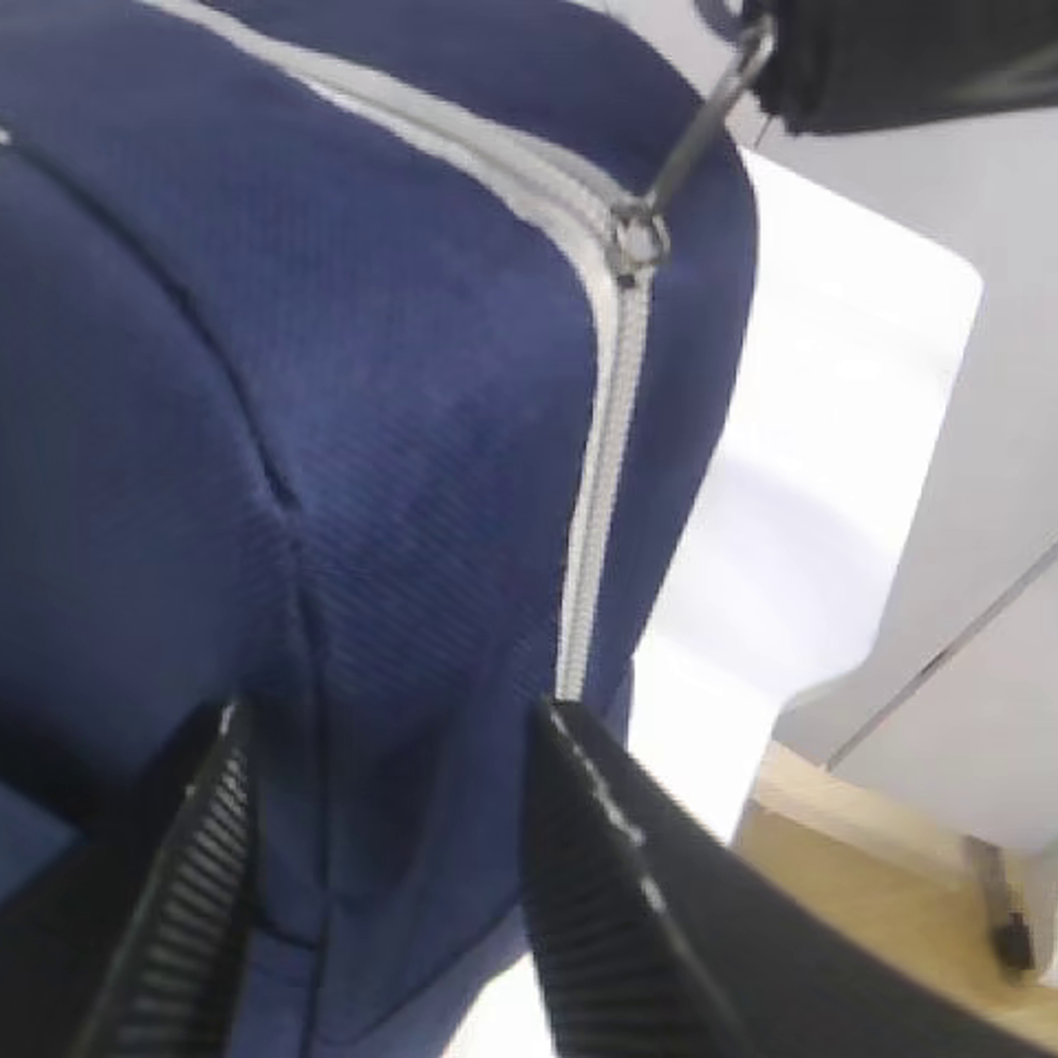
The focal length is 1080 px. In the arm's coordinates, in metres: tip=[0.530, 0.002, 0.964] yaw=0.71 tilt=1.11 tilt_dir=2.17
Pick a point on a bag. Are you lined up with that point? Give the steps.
Bag: pixel (331, 331)
Where the gripper would land if it went straight down: (397, 813)
Offset right in the picture: about -0.017 m
Offset up in the picture: about 0.028 m
Picture right, in the arm's axes = (cos(yaw), sin(yaw)) = (cos(0.71), sin(0.71)) = (0.758, 0.652)
Picture up, in the arm's axes = (-sin(yaw), cos(yaw)) = (-0.652, 0.758)
Move = offset right * picture right + offset up * picture up = -0.017 * (0.758, 0.652) + 0.028 * (-0.652, 0.758) = (-0.031, 0.010) m
Target = tip + move = (0.530, 0.002) + (-0.031, 0.010) = (0.499, 0.012) m
Length of the move = sqrt((-0.031)^2 + 0.010^2) = 0.033 m
Lined up (within 0.02 m)? 0.033 >= 0.02, so no
